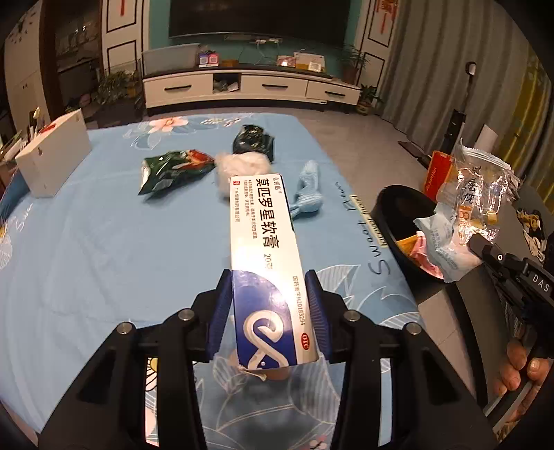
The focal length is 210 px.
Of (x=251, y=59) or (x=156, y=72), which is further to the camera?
(x=251, y=59)

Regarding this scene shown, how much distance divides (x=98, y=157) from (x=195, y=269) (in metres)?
0.392

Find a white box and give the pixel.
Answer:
[52, 152]

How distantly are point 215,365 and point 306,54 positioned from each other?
235.0 cm

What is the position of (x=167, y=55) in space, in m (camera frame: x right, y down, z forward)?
(-0.831, -1.373, 1.199)

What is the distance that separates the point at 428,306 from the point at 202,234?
875 millimetres

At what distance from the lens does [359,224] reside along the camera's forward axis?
292mm

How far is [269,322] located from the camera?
99mm

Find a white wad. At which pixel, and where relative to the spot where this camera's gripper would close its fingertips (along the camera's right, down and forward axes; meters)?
(242, 166), offset (-0.033, -0.106, 0.135)

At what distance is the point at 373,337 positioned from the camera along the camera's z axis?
0.203 feet

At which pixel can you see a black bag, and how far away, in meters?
[252, 140], 0.341 meters

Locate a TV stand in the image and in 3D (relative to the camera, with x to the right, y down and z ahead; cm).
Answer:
(249,87), at (-16.1, -116.0, 155.5)

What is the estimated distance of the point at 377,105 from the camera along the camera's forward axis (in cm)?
211.3

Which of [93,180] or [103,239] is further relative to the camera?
[93,180]

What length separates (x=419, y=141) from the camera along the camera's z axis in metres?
1.750

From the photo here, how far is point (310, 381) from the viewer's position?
155mm

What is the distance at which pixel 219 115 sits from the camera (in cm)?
50.4

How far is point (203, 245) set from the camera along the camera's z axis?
0.803ft

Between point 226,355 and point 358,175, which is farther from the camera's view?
point 358,175

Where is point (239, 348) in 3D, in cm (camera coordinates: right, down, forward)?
(-1.4, 6.3, 9.2)

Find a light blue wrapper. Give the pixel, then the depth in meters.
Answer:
(308,190), 0.286 meters

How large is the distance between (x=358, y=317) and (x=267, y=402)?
0.143m

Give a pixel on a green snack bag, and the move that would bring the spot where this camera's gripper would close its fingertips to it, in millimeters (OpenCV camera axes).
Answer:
[173, 170], offset (-135, -109, 145)
